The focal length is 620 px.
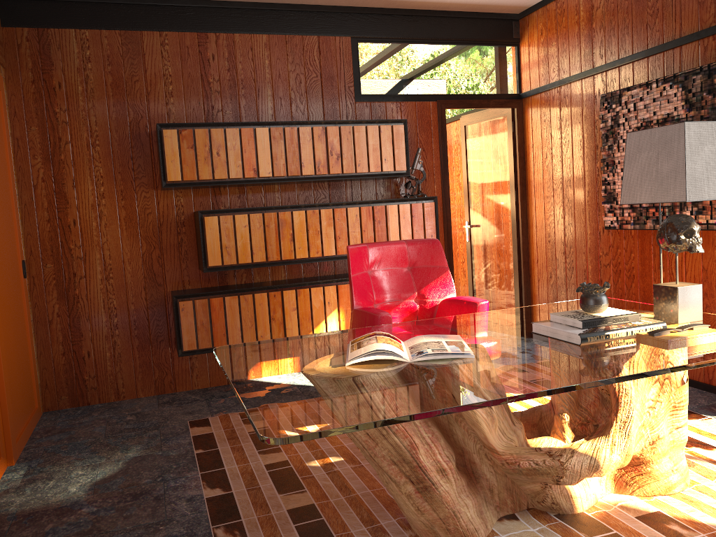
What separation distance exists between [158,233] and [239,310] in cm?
75

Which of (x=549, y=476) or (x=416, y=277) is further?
(x=416, y=277)

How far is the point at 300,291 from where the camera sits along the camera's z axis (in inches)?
161

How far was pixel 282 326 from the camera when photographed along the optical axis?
4073 millimetres

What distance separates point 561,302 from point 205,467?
1852mm

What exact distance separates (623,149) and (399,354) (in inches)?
101

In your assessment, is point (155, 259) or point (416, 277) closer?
point (416, 277)

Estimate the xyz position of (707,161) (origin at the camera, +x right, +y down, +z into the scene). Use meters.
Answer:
(1.22, -0.37, 2.16)

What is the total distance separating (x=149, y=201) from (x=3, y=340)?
132 centimetres

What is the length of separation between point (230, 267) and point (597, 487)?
8.25 feet

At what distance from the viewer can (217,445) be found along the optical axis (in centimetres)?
315

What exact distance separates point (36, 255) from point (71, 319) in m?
0.45

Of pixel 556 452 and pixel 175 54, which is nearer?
pixel 556 452

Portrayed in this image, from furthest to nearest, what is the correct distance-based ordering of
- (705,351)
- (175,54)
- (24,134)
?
(175,54) → (24,134) → (705,351)

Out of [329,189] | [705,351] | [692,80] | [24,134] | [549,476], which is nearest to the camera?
[705,351]

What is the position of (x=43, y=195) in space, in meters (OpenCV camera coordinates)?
(-1.96, -0.45, 3.85)

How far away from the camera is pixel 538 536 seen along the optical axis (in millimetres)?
2094

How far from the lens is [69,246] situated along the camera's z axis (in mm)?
3919

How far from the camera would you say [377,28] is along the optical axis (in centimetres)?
448

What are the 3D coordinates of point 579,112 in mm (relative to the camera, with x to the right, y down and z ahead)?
(1531, -1076, 4290)

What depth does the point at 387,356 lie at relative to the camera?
202cm

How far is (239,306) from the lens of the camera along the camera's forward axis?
13.1 ft

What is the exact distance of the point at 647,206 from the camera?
12.1ft
